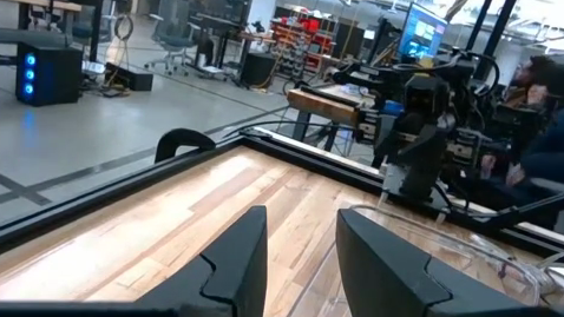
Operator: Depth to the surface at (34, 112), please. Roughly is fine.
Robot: about 3409mm
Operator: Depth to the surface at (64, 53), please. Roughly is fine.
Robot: about 3587mm
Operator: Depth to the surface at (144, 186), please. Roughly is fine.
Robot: about 550mm
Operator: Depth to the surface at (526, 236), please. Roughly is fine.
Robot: about 776mm
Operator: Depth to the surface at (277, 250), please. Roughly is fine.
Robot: about 489mm
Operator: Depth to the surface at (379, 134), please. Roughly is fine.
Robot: about 580mm
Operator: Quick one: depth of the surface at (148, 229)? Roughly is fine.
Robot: about 457mm
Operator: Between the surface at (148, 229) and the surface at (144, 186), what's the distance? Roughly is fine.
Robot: about 110mm
